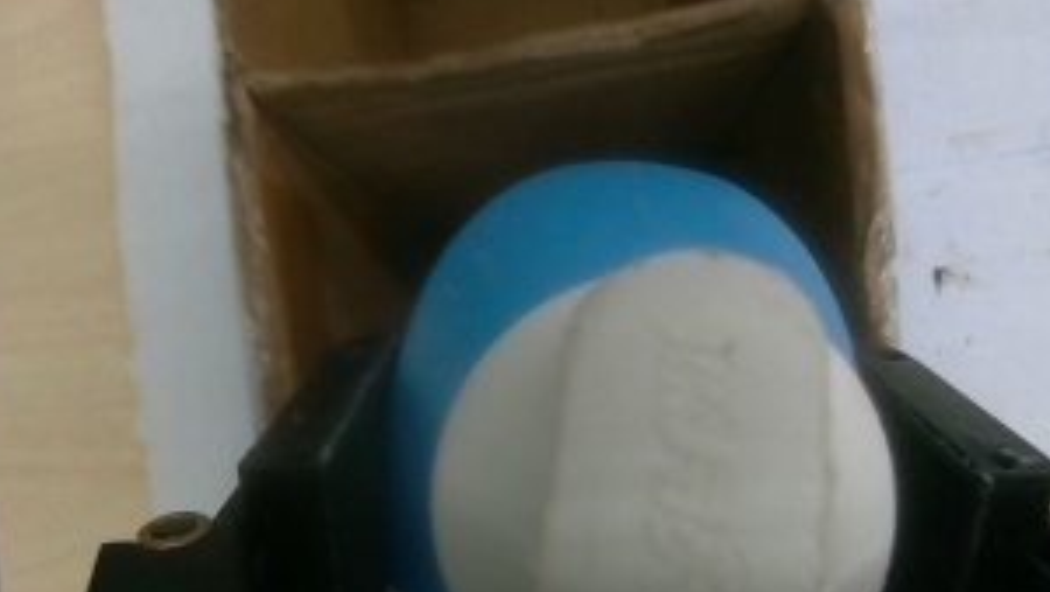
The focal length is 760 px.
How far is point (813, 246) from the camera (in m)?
0.133
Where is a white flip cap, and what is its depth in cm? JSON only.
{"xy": [666, 502], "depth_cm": 6.2}
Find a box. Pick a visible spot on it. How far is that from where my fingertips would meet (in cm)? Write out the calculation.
Where the fingertips would meet: at (601, 411), depth ≈ 11.4 cm
Box: at (446, 64), depth ≈ 11.8 cm
Ahead = object depth - fingertip depth = 11.8 - 11.4 = 0.4 cm
Right of the fingertips ≈ -2.4 cm
Down from the fingertips ≈ -5.4 cm
Distance = √(ahead² + right² + down²) = √(0.4² + (-2.4)² + (-5.4)²) = 5.9 cm
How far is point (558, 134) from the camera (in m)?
0.153
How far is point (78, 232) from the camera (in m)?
0.308
